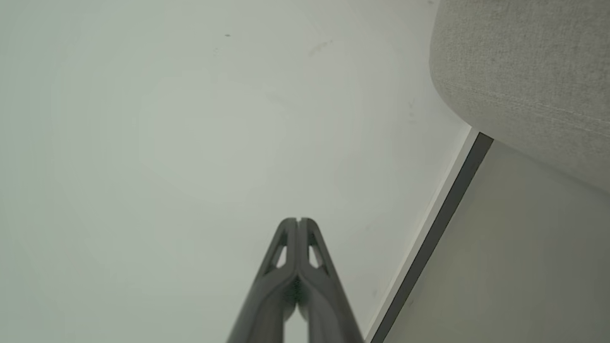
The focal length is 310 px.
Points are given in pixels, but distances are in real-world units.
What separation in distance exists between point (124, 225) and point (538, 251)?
2.771 ft

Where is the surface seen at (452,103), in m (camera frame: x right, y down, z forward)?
(0.174, -0.081, 0.379)

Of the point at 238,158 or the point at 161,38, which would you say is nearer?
the point at 161,38

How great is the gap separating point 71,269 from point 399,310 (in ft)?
2.91

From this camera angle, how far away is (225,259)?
75.2 cm

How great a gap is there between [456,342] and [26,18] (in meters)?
1.04

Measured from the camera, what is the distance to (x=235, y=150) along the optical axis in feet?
2.15

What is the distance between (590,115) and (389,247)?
647mm

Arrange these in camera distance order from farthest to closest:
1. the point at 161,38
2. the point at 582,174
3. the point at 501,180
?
the point at 501,180
the point at 161,38
the point at 582,174

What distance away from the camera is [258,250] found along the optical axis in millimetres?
753

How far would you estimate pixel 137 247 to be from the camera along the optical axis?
71.2 cm

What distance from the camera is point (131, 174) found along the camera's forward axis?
2.122 ft

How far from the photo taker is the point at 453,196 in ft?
2.44

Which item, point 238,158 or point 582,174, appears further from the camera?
point 238,158

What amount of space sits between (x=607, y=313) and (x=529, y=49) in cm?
42.1

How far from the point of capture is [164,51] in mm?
574

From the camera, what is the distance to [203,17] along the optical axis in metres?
0.56

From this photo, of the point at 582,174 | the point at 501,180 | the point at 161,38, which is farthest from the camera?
the point at 501,180

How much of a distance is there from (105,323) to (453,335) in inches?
35.47

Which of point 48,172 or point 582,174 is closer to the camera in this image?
point 582,174

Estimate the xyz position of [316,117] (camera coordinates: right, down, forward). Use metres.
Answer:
(0.020, -0.110, 0.646)

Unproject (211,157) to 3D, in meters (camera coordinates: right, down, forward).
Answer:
(-0.201, -0.029, 0.653)

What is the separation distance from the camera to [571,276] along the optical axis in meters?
0.46
